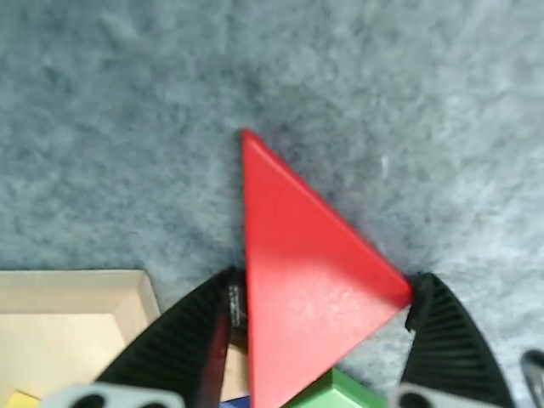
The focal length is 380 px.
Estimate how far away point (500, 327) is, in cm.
12.4
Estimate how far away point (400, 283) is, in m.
0.105
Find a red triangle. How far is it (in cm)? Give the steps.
Position in the image: (324, 291)
Edge pixels: (247, 269), (389, 264)
Span in the image = √((389 - 247)² + (269 - 264)²) = 142 px
True span ≈ 3.8 cm
Distance = focal length × true span / span in the image = 380 × 3.8 / 142 = 10.2 cm
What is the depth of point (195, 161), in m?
0.096
